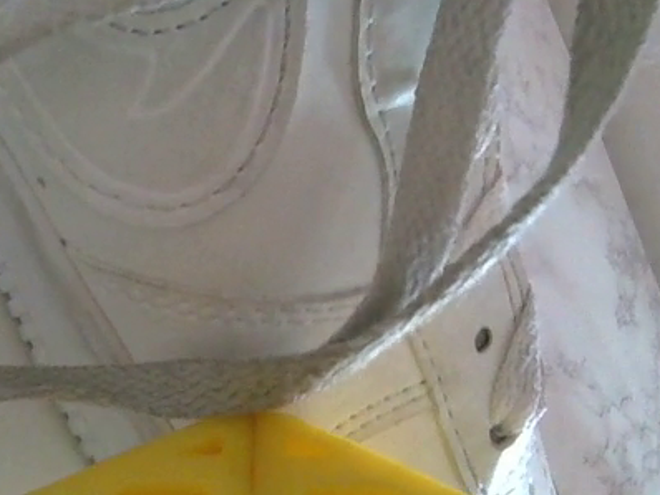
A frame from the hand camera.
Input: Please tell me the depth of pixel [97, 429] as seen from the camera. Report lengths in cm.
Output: 11.7cm.
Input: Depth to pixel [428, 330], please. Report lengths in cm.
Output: 9.4cm.
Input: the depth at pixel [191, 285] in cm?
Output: 10.7cm.
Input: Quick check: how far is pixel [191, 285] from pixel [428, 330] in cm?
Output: 3.9cm.
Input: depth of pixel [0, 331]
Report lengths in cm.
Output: 11.0cm.
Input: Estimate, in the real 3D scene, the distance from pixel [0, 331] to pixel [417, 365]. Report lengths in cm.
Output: 7.3cm.
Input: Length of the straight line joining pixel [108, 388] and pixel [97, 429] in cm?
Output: 2.7cm.
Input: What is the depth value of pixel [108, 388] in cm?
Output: 9.5cm.
